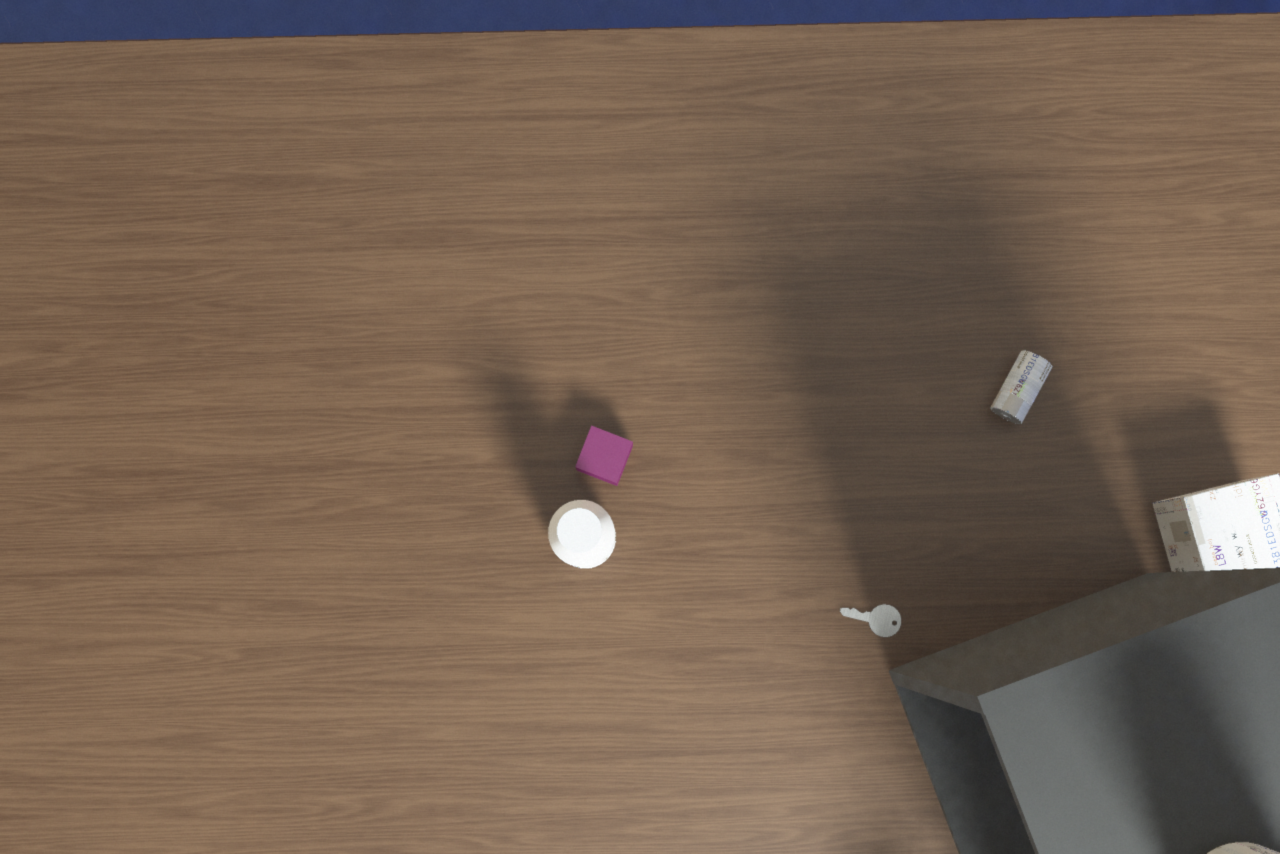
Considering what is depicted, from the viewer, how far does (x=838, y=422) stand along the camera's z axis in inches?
47.31

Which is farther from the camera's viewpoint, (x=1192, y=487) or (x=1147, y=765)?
(x=1192, y=487)

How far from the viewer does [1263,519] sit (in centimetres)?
112.4

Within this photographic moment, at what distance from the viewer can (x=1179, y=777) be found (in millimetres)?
870

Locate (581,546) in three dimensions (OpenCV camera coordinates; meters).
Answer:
(-0.040, 0.081, 1.068)

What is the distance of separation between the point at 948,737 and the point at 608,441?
334 mm

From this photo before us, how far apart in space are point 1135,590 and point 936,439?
0.614 feet

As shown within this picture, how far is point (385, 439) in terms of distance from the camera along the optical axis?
3.934 feet

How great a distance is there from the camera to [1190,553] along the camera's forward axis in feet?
3.742

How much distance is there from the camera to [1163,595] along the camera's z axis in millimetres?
1018

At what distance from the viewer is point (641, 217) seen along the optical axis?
1218mm

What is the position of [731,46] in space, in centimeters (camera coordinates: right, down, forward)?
(7.2, -29.8, 123.3)

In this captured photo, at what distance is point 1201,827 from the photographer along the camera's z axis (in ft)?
2.845

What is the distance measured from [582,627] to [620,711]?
0.069 meters

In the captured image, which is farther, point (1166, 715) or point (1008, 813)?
point (1008, 813)

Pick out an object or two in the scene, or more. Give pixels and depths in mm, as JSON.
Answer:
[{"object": "bottle", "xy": [582, 534], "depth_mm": 1069}, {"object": "key", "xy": [877, 619], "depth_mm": 1183}]

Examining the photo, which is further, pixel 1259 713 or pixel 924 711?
pixel 924 711

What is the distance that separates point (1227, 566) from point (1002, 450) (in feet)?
0.596
